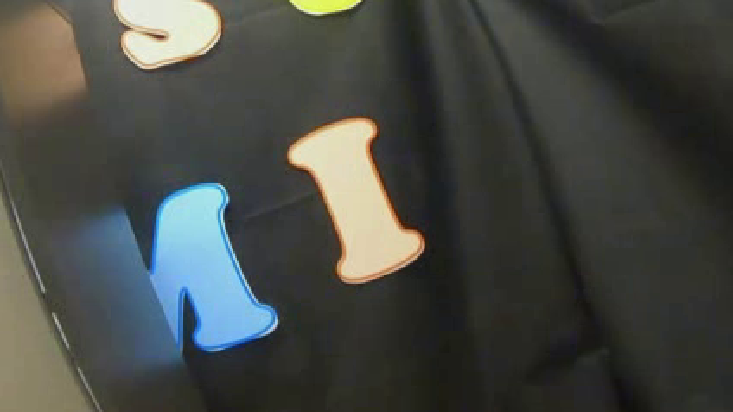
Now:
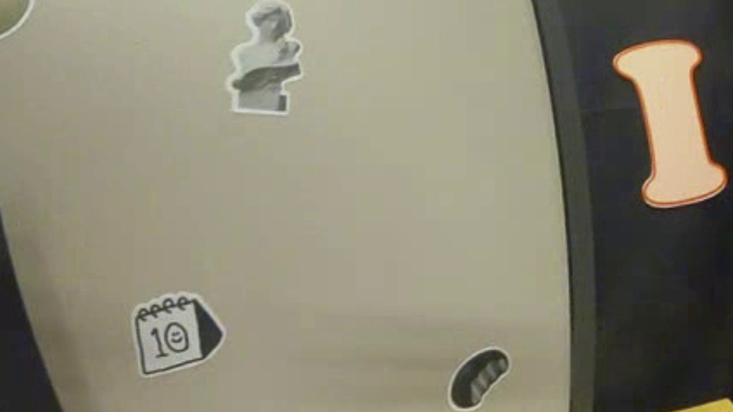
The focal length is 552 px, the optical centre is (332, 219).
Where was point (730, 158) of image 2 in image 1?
[427, 217]
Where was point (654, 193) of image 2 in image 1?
[348, 271]
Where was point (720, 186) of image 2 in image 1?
[418, 249]
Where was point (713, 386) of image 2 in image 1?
out of view
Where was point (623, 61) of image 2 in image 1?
[296, 153]
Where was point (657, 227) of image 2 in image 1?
[359, 303]
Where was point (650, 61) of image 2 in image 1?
[324, 146]
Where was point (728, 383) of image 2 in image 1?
out of view
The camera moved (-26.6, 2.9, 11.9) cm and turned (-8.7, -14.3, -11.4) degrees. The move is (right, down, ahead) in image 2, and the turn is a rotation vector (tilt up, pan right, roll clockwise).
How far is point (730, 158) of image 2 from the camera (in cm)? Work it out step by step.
Match in image 1: (427, 217)
Lens distortion: too large to triangulate
Depth by eye ≈ 76.5 cm
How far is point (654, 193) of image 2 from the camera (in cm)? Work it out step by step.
Match in image 1: (348, 271)
Lens distortion: too large to triangulate
Depth by eye ≈ 78.9 cm
